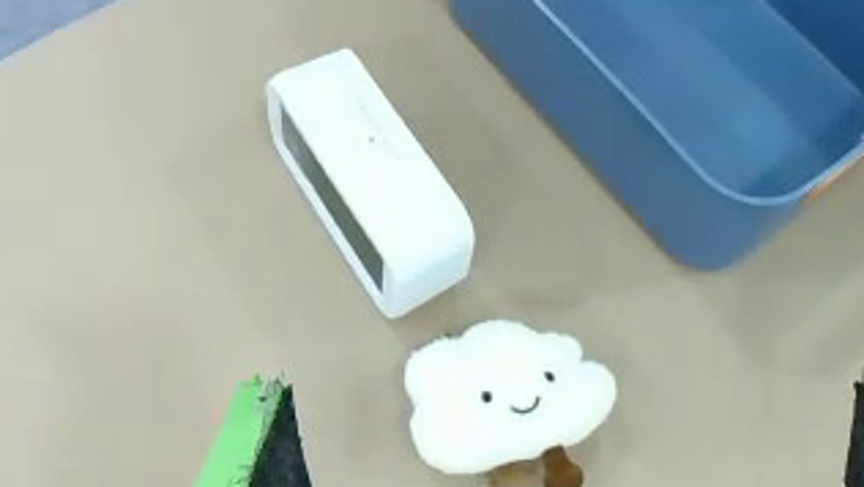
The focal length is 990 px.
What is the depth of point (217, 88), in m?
0.565
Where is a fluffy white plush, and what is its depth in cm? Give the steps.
Location: (504, 392)
Endpoints: (412, 416), (602, 366)
Span in pixels = √((602 - 412)² + (416 - 366)²) = 196 px
Actual span ≈ 9.6 cm
Depth = focal length · actual span / span in pixels = 990 · 9.6 / 196 = 48.5 cm
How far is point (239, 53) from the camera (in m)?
0.582
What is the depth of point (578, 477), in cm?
45.5
